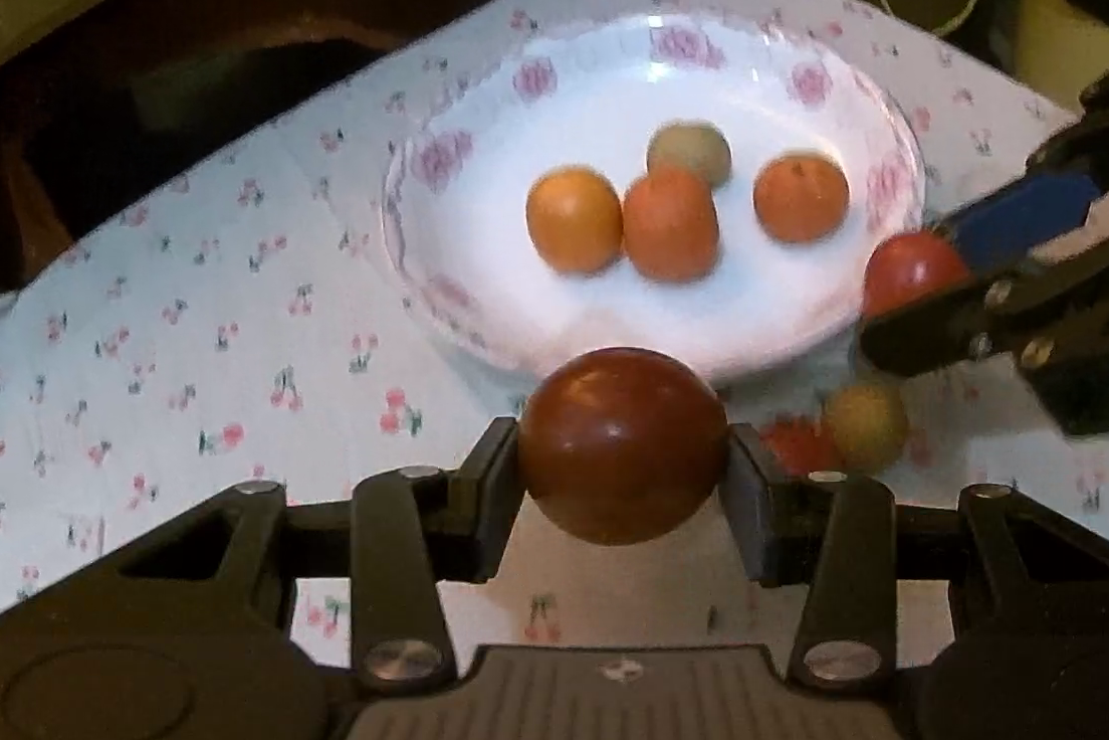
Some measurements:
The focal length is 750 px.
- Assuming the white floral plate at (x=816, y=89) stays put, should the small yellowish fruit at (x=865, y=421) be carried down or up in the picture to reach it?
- up
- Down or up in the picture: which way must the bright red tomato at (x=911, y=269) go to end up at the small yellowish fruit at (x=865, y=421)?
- down
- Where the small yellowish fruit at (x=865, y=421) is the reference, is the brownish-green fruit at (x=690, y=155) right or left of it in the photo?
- left
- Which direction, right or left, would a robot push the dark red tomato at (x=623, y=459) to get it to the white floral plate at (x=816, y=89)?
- right
